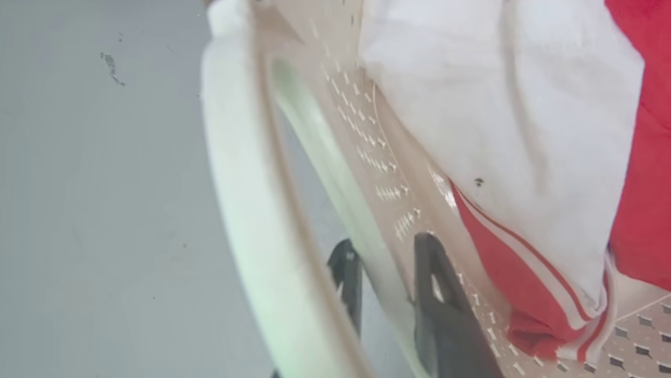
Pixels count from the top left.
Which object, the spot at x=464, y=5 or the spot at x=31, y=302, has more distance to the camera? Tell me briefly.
The spot at x=31, y=302 is more distant.
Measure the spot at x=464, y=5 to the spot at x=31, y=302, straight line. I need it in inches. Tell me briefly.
I'd say 21.9 inches.
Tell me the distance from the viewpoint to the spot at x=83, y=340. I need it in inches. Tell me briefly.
Approximately 19.7 inches.
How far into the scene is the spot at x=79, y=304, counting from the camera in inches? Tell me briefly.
The spot at x=79, y=304 sits about 19.8 inches away.
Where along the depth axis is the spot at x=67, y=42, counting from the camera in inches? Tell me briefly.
About 20.4 inches.
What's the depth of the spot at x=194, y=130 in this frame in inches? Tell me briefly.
It's about 19.0 inches away.
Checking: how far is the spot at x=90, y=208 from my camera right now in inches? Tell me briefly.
Roughly 19.9 inches from the viewpoint.
